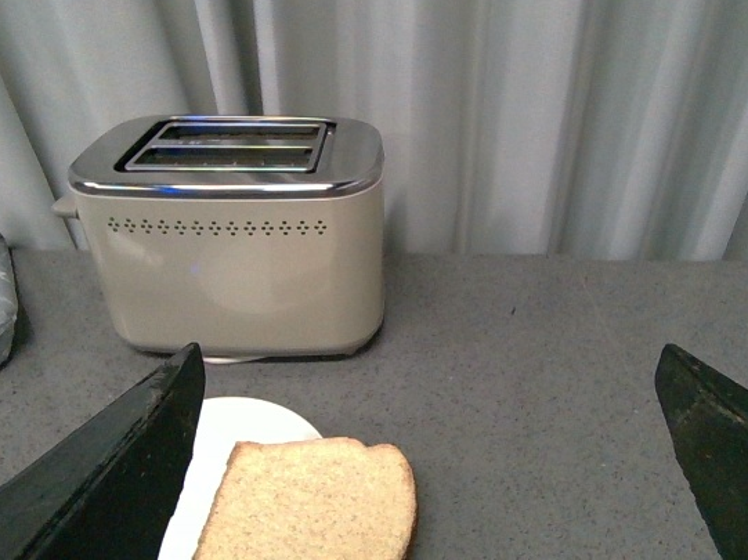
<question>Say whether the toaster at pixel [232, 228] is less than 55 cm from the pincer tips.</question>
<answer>yes</answer>
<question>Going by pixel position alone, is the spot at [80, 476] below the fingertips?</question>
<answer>yes</answer>
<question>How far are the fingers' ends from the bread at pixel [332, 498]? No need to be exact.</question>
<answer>about 29 cm</answer>
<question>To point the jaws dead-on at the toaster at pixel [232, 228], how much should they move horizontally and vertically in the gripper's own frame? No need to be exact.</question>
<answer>12 cm left, then 14 cm down</answer>
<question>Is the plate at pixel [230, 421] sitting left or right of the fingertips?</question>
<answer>left</answer>
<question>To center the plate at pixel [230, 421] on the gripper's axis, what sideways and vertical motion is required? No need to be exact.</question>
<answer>12 cm left, then 27 cm down</answer>
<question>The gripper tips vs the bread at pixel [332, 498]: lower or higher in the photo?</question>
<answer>higher</answer>
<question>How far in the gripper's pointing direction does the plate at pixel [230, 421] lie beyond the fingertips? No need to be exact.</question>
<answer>about 22 cm</answer>
